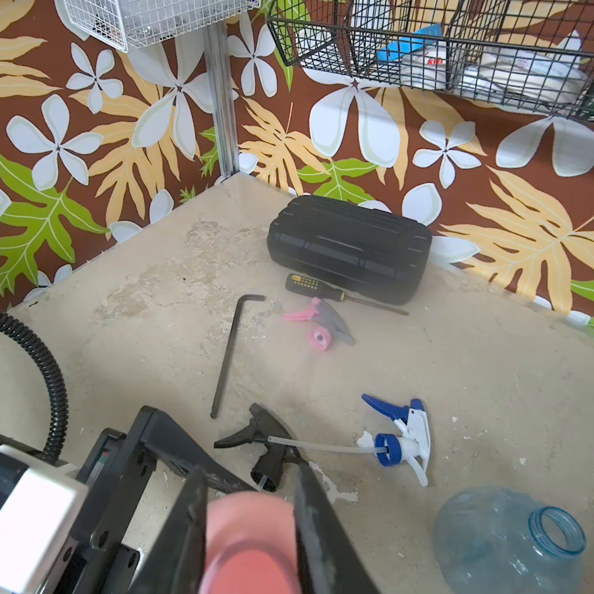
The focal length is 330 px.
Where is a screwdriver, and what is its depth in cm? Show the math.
Location: (315, 285)
Edges: (286, 281), (403, 310)
Span in the image = sqrt((403 - 286)^2 + (310 - 281)^2) = 121 px
Physical span ≈ 18.5 cm
Depth = focal length * physical span / span in the image = 330 * 18.5 / 121 = 50.5 cm
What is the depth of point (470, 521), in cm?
27.2
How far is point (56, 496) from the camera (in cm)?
11.9
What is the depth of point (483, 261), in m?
0.554
